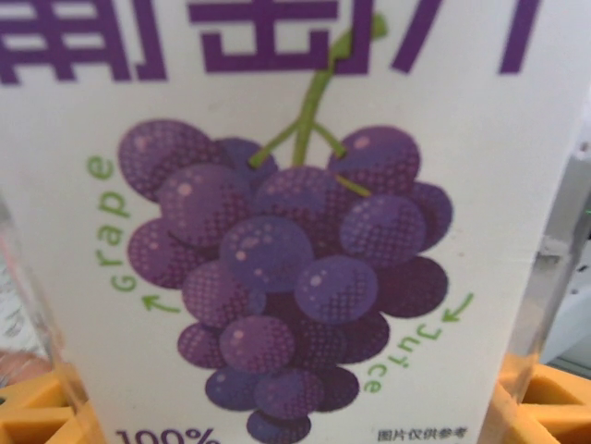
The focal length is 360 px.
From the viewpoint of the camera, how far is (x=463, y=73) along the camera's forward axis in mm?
36

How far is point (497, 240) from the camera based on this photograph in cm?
4.4

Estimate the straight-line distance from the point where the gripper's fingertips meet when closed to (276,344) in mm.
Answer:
47

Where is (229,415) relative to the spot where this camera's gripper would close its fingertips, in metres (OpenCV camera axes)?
(-0.011, -0.006, -0.039)

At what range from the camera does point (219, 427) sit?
0.181ft

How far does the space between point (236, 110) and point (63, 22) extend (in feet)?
0.06

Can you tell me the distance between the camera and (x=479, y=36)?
0.113 feet

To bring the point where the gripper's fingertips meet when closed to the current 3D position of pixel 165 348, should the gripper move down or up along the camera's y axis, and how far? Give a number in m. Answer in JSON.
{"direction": "up", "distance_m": 0.018}

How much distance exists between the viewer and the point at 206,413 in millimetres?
54

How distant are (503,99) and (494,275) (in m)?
0.02

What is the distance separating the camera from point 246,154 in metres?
0.04

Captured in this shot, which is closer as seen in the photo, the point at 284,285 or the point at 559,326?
the point at 284,285

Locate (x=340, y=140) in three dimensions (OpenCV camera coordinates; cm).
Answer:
(0.5, -0.9, 3.9)

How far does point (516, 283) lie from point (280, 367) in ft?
0.11

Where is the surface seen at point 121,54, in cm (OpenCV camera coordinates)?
(-1.7, -1.6, 3.5)

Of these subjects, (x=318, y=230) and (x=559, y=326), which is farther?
(x=559, y=326)

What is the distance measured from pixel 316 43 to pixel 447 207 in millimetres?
23

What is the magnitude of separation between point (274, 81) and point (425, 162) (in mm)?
18

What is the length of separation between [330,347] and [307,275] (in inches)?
0.47

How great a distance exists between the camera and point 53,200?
0.04 meters

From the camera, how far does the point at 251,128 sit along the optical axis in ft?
0.13

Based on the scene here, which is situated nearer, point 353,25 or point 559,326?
point 353,25

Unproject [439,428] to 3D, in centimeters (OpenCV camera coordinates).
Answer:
(2.3, 3.2, 5.5)

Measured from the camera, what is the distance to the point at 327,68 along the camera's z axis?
3.6 cm

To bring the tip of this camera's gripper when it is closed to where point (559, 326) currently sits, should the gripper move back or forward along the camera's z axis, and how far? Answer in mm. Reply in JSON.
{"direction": "forward", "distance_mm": 227}
